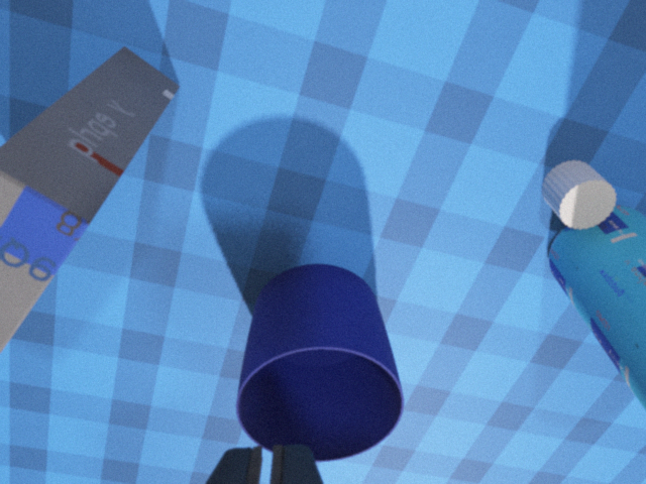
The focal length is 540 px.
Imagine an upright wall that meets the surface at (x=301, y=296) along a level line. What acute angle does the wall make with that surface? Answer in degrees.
3 deg

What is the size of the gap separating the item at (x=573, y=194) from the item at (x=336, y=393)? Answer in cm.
9.8 cm

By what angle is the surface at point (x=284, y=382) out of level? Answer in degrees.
86 deg

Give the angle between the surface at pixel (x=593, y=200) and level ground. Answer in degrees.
0 deg

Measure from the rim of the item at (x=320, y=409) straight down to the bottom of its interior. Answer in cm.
6.1 cm

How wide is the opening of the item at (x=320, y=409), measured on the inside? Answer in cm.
7.5 cm

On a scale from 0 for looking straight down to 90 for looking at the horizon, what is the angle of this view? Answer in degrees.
32 deg

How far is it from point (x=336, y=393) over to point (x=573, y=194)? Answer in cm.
16.0 cm

